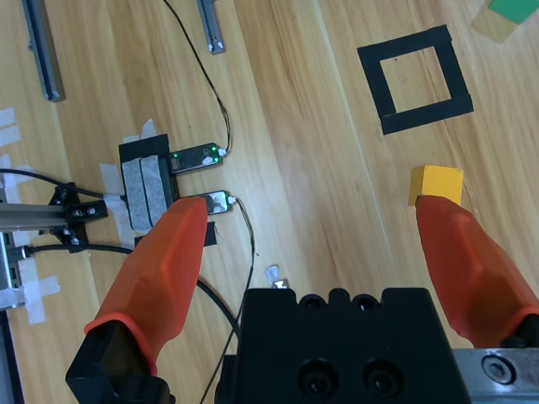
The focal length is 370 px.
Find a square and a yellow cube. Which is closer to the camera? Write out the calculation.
Square: pixel (437, 36), depth ≈ 40.2 cm
Yellow cube: pixel (435, 181), depth ≈ 35.1 cm
Comparison: 35.1 < 40.2
Closer to the camera: yellow cube
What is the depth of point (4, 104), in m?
0.408
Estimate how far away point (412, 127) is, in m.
0.395
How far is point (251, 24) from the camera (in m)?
0.408
